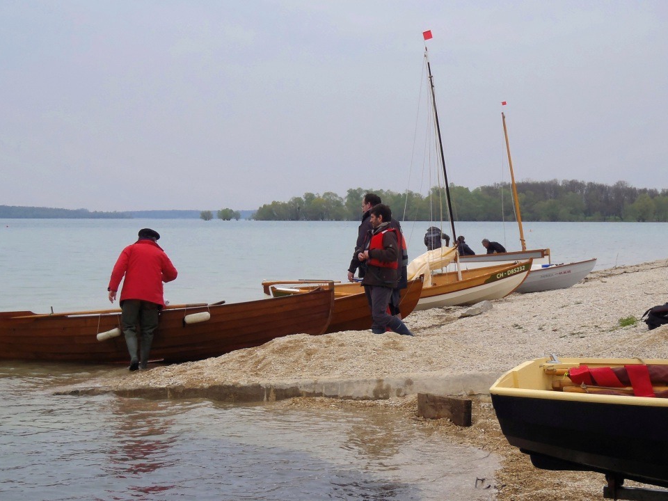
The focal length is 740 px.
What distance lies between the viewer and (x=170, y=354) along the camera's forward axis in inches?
414

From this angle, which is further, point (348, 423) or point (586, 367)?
point (348, 423)

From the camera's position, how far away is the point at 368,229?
9.79 metres

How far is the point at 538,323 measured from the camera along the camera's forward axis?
482 inches

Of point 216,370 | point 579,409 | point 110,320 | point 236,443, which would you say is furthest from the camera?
point 110,320

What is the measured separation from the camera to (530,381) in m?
4.77

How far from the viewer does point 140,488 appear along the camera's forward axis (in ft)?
17.5

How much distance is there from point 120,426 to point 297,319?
4.07 meters

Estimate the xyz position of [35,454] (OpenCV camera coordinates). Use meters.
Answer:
(-2.55, 1.74, 6.26)

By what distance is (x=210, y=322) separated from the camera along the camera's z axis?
1041cm

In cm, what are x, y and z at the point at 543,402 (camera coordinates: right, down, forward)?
(114, 83, 407)

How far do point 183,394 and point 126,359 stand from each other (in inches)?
122

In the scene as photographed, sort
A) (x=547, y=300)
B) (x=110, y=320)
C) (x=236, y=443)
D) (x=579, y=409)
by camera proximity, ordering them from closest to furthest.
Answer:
(x=579, y=409) < (x=236, y=443) < (x=110, y=320) < (x=547, y=300)

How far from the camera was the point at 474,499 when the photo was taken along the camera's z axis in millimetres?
4880

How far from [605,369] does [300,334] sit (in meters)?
5.19

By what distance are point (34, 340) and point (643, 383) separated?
29.8 ft

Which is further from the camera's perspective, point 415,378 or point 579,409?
point 415,378

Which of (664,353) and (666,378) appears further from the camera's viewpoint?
(664,353)

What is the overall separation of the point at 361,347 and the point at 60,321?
4.98m

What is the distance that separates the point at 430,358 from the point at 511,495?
10.4 ft

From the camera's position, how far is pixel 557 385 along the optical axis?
16.0ft

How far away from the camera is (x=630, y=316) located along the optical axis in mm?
10946

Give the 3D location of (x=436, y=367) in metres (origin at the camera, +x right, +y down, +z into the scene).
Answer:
(1.07, 1.22, 7.75)
